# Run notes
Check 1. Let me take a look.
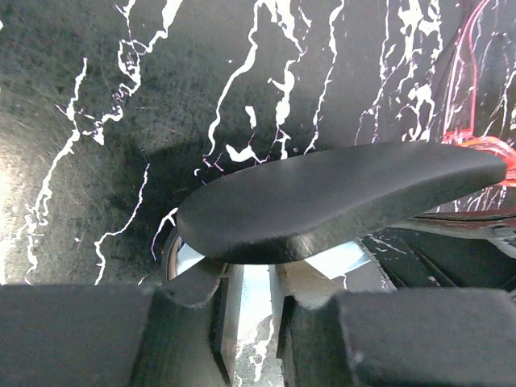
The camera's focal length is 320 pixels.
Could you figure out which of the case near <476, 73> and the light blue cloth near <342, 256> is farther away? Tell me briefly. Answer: Probably the case.
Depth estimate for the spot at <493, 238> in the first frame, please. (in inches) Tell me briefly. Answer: Around 5.1 inches.
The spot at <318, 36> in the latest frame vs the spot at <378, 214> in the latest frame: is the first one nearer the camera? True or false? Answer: false
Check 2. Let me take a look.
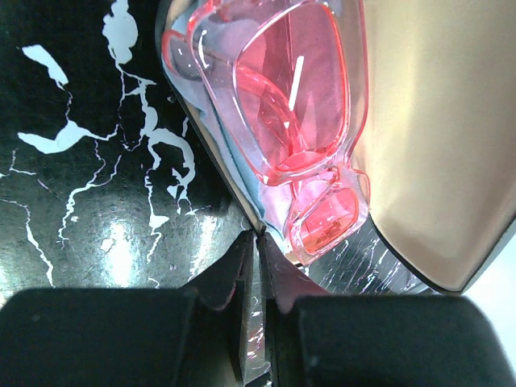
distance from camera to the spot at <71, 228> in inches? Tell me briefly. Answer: That's 4.3 inches.
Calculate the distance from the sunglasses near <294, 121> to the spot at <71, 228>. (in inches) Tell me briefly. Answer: I get 3.5 inches.
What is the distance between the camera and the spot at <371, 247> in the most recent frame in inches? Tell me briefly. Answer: About 11.3 inches from the camera.
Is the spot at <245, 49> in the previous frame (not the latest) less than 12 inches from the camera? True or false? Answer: true
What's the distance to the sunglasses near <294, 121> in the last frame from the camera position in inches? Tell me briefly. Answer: Around 4.5 inches.
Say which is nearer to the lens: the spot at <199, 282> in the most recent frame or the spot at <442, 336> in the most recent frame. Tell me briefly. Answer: The spot at <442, 336> in the most recent frame, it seems.
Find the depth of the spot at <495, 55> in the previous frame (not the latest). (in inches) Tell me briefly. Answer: Depth: 10.4 inches.
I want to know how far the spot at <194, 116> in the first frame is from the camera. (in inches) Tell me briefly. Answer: Estimated at 5.9 inches.
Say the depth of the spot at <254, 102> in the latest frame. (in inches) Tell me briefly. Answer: 4.1 inches or so.
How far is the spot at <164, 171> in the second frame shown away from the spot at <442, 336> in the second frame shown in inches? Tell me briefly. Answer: roughly 4.1 inches
